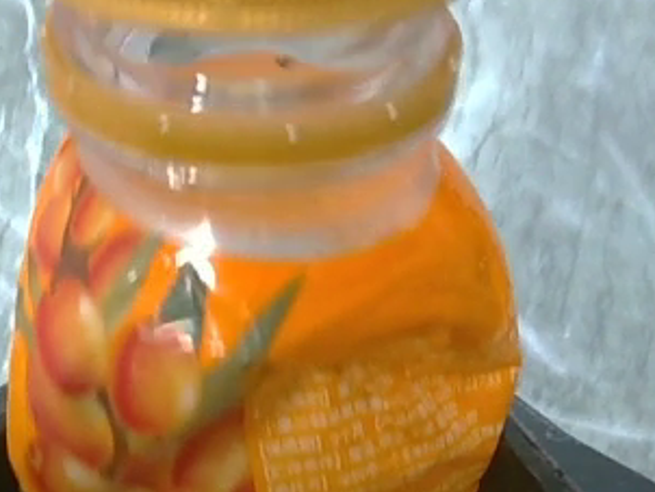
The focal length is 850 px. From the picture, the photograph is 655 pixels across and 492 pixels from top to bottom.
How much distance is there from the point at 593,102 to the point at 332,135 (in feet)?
1.046

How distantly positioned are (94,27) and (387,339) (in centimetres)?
4.1

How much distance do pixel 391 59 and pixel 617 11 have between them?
351 millimetres

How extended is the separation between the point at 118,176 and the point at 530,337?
10.40 inches

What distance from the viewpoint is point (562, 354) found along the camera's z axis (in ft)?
1.035

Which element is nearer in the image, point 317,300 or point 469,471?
point 317,300

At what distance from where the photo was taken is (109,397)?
81 millimetres

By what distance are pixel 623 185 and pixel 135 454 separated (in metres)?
0.302

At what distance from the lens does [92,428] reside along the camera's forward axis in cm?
8.3

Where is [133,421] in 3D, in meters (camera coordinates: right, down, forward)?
(-0.019, 0.017, 0.081)

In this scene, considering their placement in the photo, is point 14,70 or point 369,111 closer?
point 369,111

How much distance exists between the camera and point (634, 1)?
0.391 meters

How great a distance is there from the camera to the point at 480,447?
0.342 feet

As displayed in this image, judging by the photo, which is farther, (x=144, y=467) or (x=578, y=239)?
(x=578, y=239)

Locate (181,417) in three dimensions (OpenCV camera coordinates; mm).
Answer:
(-14, 16, 80)

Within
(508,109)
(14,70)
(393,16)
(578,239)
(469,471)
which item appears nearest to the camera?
(393,16)

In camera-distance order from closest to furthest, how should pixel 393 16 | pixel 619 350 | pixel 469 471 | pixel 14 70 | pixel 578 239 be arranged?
pixel 393 16 < pixel 469 471 < pixel 619 350 < pixel 578 239 < pixel 14 70

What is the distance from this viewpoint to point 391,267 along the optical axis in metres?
0.084

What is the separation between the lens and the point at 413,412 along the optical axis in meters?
0.093

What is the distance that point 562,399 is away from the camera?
30.7 cm

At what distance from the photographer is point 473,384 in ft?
0.323

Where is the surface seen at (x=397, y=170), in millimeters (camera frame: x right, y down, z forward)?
(7, -7, 81)

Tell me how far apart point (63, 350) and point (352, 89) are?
3.7 cm
